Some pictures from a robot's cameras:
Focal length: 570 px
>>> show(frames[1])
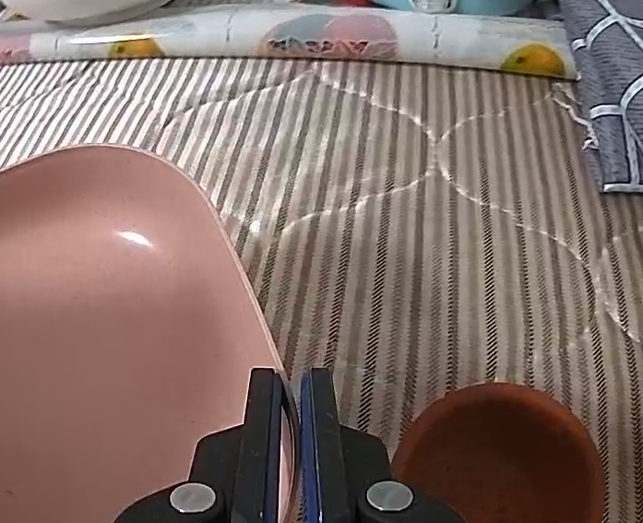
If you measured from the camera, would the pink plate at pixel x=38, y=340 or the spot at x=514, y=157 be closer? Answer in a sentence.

When the pink plate at pixel x=38, y=340 and the spot at x=514, y=157 are compared by distance to the camera, the closer is the pink plate at pixel x=38, y=340.

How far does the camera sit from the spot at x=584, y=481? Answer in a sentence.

The z-distance from the camera to the spot at x=584, y=481 is 16.1 centimeters.

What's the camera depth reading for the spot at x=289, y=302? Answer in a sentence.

Relative to the camera, the spot at x=289, y=302 sits at a depth of 23.6 centimeters.

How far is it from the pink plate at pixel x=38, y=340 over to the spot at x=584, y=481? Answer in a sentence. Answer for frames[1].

The Euclidean distance from the pink plate at pixel x=38, y=340 to the spot at x=584, y=481 measures 17.9 centimeters.

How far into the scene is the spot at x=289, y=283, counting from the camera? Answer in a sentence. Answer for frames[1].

The image puts the spot at x=289, y=283 at a depth of 24.2 centimeters.

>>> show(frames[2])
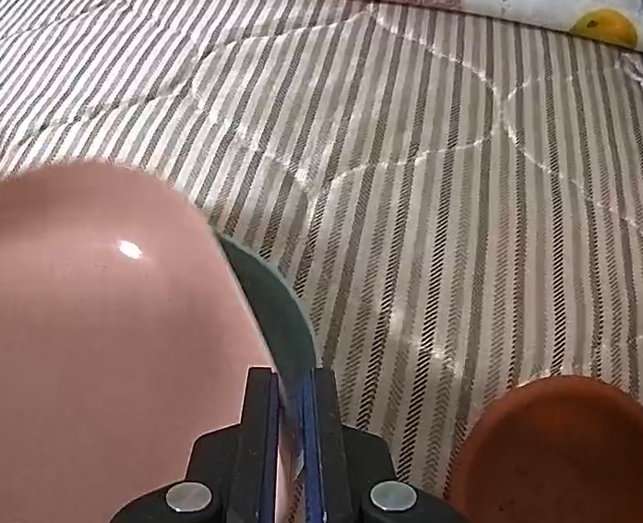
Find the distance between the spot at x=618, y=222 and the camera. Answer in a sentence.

The distance between the lens and the spot at x=618, y=222 is 21.7 centimeters.

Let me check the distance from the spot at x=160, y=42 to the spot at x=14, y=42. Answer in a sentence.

Taking depth into account, the spot at x=160, y=42 and the spot at x=14, y=42 are 9.9 centimeters apart.

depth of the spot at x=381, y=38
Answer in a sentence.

The spot at x=381, y=38 has a depth from the camera of 27.4 centimeters.

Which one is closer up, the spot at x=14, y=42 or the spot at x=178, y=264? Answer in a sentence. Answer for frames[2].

Comparing how far the spot at x=14, y=42 and the spot at x=178, y=264 are from the camera, the nearer is the spot at x=178, y=264.

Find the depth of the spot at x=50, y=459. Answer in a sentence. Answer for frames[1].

From the lens, the spot at x=50, y=459 is about 14.4 centimeters away.

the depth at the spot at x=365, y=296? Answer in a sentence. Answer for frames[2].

The distance between the lens and the spot at x=365, y=296 is 20.1 centimeters.

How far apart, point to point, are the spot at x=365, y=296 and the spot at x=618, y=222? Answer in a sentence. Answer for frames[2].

From the spot at x=365, y=296 to the spot at x=618, y=222 it is 11.5 centimeters.

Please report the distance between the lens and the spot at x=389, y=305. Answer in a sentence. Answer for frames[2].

Along the camera's viewing axis, the spot at x=389, y=305 is 19.8 centimeters out.

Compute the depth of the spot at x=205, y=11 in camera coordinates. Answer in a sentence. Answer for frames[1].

The spot at x=205, y=11 sits 33.1 centimeters from the camera.

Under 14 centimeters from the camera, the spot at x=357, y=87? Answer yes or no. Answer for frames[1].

No

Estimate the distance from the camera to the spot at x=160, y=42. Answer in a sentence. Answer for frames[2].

From the look of it, the spot at x=160, y=42 is 27.7 centimeters from the camera.

